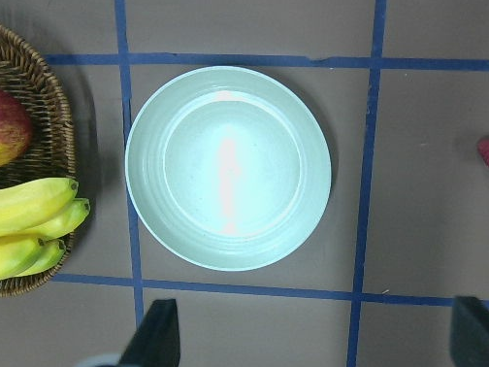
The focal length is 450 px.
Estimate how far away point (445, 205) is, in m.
0.44
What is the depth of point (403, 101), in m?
0.42
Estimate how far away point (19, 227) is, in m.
0.39
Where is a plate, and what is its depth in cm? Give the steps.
Position in the image: (229, 168)
Edge pixels: (125, 168), (330, 168)
Apparent size = 330 - 125 = 205 px
True size ~ 19.6 cm
Distance from the camera = focal length * true size / apparent size = 450 * 19.6 / 205 = 43.0 cm
